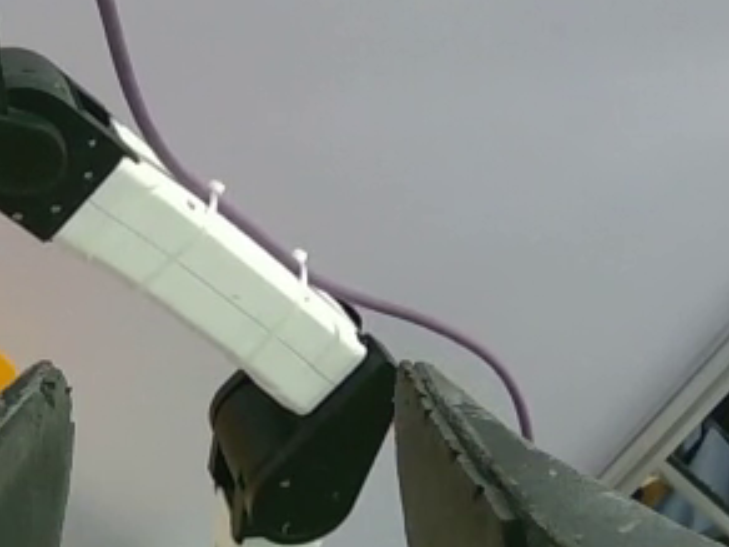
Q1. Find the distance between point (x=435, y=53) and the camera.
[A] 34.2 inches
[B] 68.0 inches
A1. A

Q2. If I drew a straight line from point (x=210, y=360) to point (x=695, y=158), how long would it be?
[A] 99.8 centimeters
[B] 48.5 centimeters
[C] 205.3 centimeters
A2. B

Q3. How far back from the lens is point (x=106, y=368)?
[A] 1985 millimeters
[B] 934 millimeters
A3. B

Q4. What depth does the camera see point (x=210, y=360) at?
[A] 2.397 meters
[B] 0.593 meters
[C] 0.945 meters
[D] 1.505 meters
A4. C

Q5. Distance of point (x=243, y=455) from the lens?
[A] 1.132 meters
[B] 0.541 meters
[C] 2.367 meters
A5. B

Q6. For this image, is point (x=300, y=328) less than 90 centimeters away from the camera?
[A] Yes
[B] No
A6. A

